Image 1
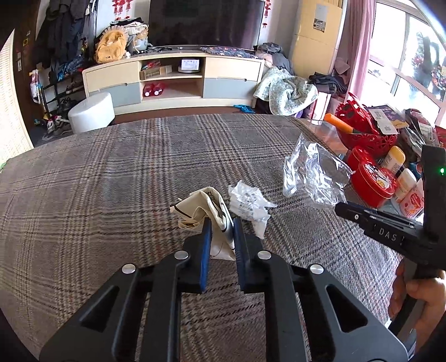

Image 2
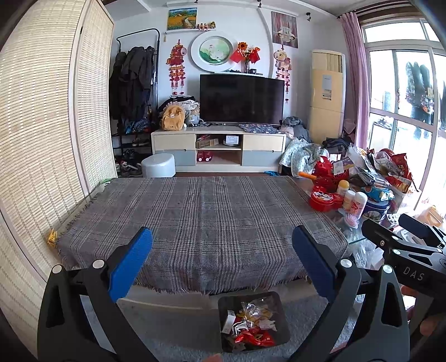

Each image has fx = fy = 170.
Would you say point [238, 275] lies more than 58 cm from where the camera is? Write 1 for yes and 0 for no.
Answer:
0
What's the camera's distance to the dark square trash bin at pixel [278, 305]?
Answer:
About 41 cm.
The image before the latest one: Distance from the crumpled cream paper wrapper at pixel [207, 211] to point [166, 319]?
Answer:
About 9 cm.
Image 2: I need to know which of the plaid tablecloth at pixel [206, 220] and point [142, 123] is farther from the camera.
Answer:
Point [142, 123].
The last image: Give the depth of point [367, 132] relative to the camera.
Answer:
About 142 cm.
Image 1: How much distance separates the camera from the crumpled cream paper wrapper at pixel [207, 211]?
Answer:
About 13 cm.
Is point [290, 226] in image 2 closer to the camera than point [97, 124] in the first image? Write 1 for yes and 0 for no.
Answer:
1
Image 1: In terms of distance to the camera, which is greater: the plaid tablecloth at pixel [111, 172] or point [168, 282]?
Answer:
The plaid tablecloth at pixel [111, 172].
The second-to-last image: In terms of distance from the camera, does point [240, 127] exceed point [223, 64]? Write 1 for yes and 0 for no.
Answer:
0
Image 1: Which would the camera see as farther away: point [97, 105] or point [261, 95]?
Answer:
Point [261, 95].
